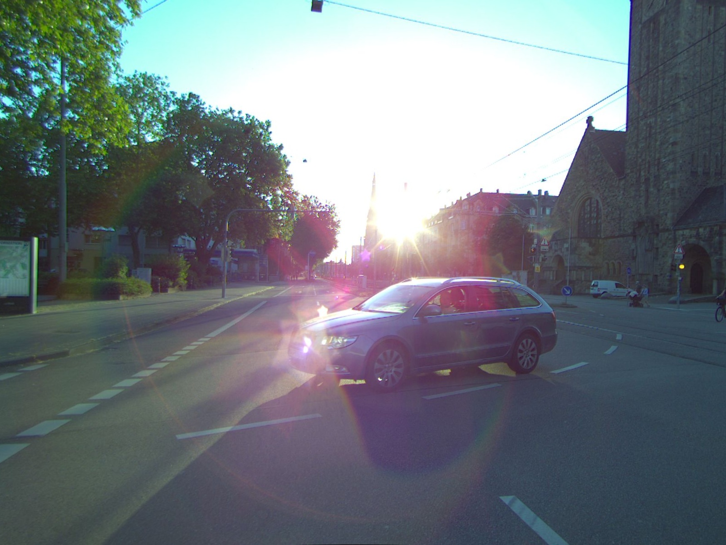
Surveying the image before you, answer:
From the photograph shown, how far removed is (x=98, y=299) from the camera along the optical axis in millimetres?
19041

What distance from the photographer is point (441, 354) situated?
20.8 feet

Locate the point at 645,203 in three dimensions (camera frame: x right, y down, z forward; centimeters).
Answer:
(2996, -699, 4803)

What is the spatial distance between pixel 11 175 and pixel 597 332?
57554 millimetres

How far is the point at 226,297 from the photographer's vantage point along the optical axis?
2597 centimetres

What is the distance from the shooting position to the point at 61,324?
11.7 meters

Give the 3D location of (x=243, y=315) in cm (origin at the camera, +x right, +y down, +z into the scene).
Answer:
(-452, 156, 1684)

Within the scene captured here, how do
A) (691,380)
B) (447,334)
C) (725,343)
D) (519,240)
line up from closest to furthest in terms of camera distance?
1. (447,334)
2. (691,380)
3. (725,343)
4. (519,240)

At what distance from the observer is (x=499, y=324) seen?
23.0 feet

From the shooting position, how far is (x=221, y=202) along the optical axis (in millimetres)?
46034

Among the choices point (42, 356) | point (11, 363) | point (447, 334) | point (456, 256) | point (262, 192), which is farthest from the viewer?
point (456, 256)

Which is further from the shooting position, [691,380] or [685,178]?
[685,178]

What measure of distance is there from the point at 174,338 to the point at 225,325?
8.53 ft

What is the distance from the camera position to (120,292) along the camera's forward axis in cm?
2273

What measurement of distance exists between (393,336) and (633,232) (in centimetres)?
5274

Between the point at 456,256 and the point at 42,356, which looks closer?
the point at 42,356

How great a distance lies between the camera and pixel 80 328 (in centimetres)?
1117

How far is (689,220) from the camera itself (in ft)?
139

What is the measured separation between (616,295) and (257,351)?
44.9 meters

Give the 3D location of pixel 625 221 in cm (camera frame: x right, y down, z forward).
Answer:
(2959, -553, 5085)

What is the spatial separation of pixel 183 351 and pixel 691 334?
13.7 meters

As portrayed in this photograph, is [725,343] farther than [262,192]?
No

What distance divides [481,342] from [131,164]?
2082 inches
